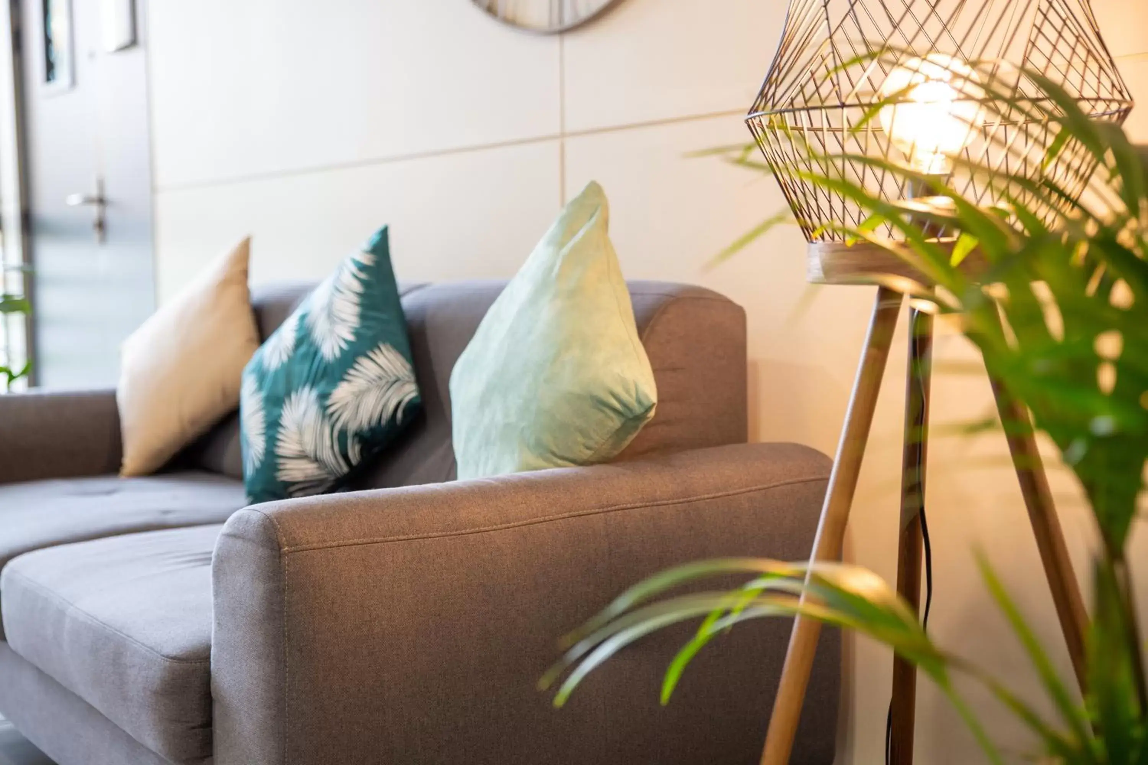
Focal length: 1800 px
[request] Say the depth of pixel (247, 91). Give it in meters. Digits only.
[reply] 4.098
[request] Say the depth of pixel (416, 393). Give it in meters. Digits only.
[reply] 2.886
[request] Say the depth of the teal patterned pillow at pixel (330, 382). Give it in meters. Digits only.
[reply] 2.910
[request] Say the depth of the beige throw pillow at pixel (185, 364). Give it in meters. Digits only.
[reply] 3.361
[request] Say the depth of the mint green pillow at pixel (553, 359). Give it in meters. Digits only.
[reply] 2.448
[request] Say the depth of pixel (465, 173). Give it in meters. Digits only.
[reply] 3.401
